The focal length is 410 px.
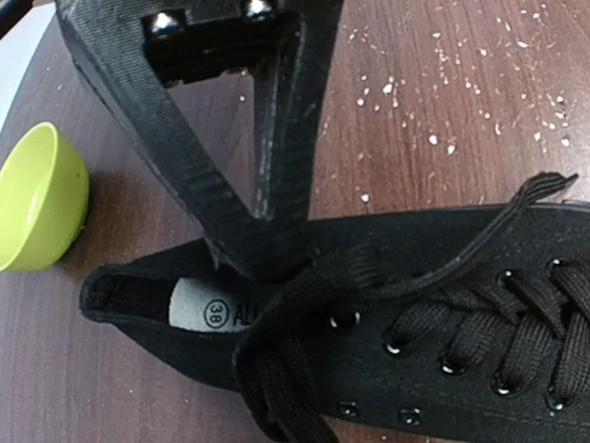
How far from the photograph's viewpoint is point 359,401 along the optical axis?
111 millimetres

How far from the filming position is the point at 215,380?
0.139 metres

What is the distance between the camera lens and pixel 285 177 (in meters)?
0.097

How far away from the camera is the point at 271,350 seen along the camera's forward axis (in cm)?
10.9

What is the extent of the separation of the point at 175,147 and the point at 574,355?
0.109 metres

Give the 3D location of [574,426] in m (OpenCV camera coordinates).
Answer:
(0.076, 0.055, 0.082)

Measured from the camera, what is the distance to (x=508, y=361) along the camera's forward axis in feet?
0.295

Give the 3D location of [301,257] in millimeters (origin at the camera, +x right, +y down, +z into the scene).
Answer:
(2, 9, 104)

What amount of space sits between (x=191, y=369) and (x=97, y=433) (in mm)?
136

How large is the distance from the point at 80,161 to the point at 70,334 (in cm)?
12.2

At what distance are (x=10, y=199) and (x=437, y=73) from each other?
325mm

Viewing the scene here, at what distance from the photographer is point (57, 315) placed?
0.263 m

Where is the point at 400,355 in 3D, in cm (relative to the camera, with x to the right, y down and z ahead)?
(2.9, 3.6, 10.4)

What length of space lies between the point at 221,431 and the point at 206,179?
141mm

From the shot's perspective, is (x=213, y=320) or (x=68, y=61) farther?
(x=68, y=61)

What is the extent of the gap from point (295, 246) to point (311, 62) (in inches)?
1.77

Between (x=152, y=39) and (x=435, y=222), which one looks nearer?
(x=152, y=39)

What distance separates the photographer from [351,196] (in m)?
0.187

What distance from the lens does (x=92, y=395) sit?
223 millimetres

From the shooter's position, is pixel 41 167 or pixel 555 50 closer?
pixel 555 50

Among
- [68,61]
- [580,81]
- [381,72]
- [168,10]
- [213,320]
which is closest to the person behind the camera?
[168,10]

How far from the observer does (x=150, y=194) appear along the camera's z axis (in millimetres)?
252

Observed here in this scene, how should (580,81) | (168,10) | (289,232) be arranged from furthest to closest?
(580,81) → (289,232) → (168,10)
